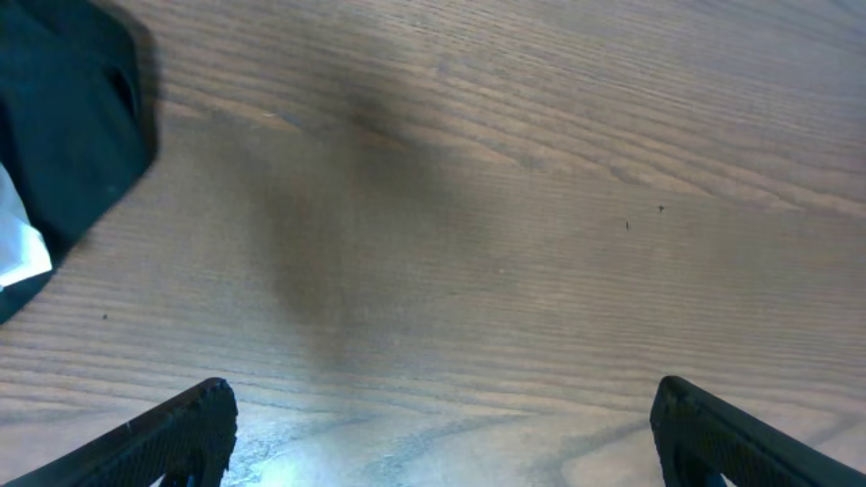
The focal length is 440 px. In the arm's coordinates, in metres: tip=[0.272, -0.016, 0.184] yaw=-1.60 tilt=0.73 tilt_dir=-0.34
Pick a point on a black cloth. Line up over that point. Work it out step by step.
Black cloth: pixel (73, 150)
Where the gripper would land: (353, 365)
Offset right in the picture: about -0.157 m
Offset up in the picture: about 0.112 m
Picture right, in the arm's axes = (cos(yaw), sin(yaw)) = (cos(-1.60), sin(-1.60)) = (-0.029, -1.000)
Picture up, in the arm's axes = (-sin(yaw), cos(yaw)) = (1.000, -0.029)
Move = offset right * picture right + offset up * picture up = -0.157 * (-0.029, -1.000) + 0.112 * (1.000, -0.029) = (0.117, 0.154) m
Goal = tip + move = (0.272, -0.016) + (0.117, 0.154) = (0.389, 0.138) m
Length of the move = sqrt(0.117^2 + 0.154^2) = 0.193 m
Lined up already (within 0.02 m)? 0.193 >= 0.02, so no
